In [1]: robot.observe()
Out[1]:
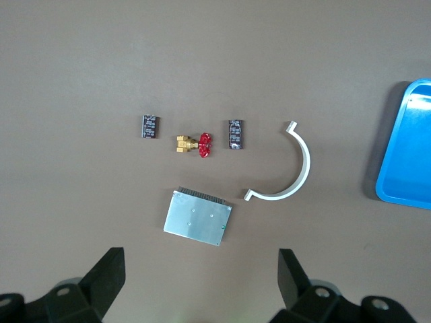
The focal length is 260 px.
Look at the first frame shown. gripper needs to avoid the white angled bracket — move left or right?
left
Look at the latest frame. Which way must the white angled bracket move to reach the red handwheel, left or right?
left
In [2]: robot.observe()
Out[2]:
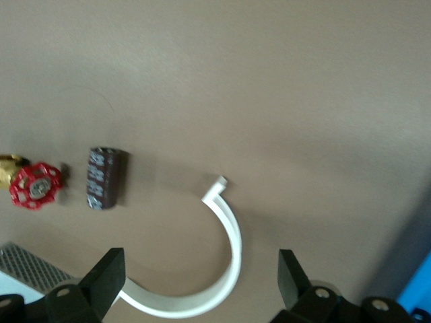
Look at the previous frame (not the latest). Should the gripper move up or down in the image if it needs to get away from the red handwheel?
down
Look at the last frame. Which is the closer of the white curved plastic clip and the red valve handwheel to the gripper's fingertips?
the white curved plastic clip
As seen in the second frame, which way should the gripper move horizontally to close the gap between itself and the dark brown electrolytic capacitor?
left
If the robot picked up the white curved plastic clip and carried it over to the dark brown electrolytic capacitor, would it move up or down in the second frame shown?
up
